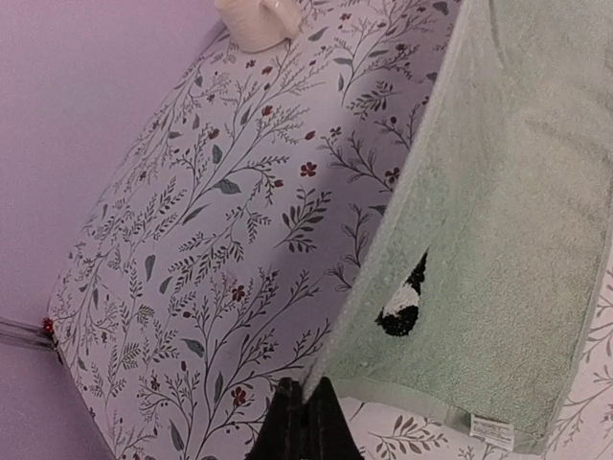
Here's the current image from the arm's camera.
Q: For this image, determine the depth of the point at <170, 164>. Give it in mm.
A: About 393 mm.
Q: For this image, determine the depth of the point at <339, 70>. Give it in mm.
A: About 328 mm.
Q: For this image, determine the depth of the point at <459, 346>. Give it in mm.
A: About 151 mm.
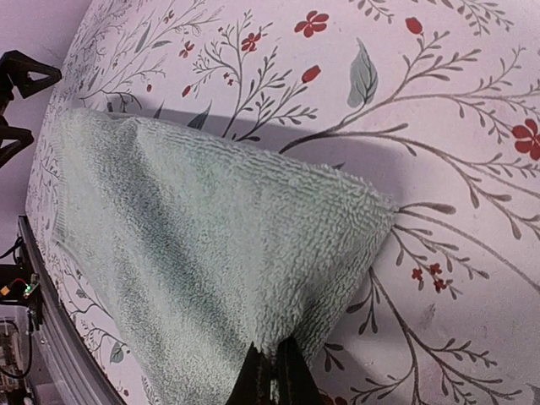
Q: For this image, determine the depth of the point at <173, 156>. Give it in mm.
A: About 135 mm.
Q: For this image, determine the depth of the point at <480, 249>. Give it in mm.
A: About 73 mm.
Q: For this image, determine the depth of the point at <365, 229>. Give it in mm.
A: About 88 mm.
